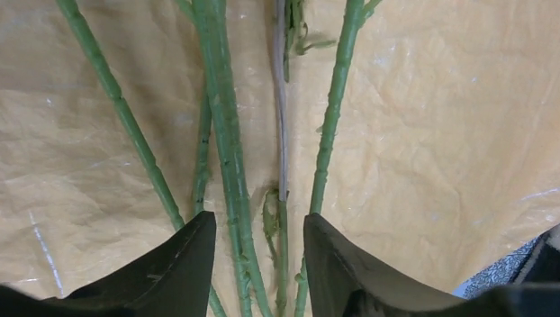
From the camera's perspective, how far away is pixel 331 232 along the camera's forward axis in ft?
0.387

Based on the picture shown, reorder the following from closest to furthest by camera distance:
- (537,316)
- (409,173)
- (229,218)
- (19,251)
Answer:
1. (537,316)
2. (19,251)
3. (229,218)
4. (409,173)

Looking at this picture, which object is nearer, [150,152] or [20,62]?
[20,62]

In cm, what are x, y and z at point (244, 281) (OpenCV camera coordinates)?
(-1.7, 5.9, 18.5)

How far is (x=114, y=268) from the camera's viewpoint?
0.154 m

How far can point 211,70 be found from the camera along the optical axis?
0.135 meters

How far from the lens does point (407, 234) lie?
0.730ft

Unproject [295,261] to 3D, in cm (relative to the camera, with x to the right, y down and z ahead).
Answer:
(0.8, 5.2, 19.6)

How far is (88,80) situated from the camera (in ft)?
0.401

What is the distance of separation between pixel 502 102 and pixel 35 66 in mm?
212

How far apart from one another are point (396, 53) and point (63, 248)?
0.155m

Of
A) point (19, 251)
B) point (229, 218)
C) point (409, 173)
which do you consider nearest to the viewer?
point (19, 251)

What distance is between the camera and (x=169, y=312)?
77 millimetres

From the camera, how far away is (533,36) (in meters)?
0.199

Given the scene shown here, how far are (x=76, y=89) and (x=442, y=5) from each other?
0.147 meters

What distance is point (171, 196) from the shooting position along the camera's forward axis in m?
0.151

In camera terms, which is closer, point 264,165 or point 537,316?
point 537,316

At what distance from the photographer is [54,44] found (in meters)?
0.114

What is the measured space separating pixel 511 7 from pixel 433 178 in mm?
88

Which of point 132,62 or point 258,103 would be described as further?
point 258,103

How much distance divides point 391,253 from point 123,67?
17.3 cm

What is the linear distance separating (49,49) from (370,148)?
0.442ft

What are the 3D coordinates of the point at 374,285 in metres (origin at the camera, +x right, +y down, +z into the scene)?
(0.019, 0.026, 0.079)
